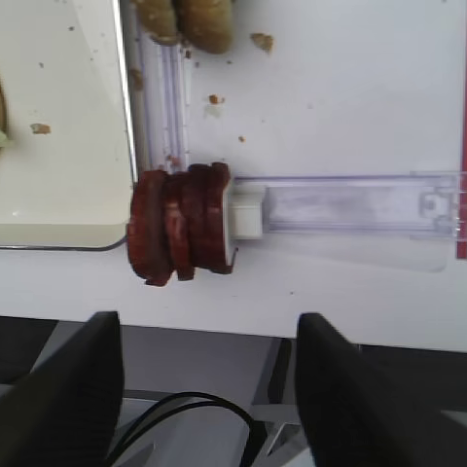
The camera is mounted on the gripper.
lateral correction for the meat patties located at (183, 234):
Left
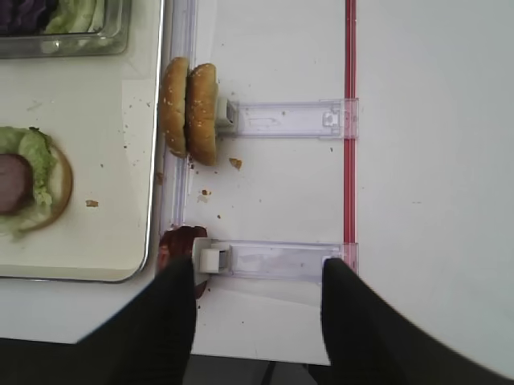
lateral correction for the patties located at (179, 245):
Left
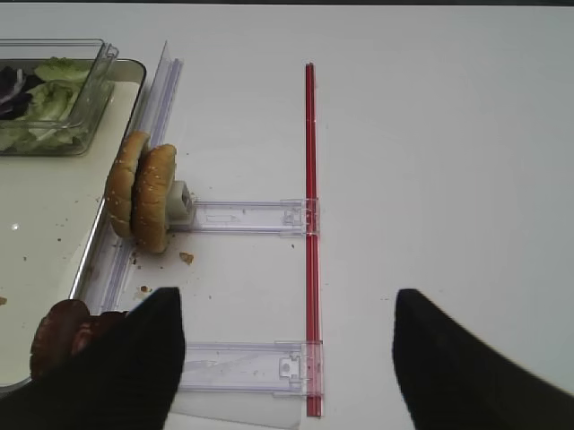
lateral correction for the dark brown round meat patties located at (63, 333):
Left
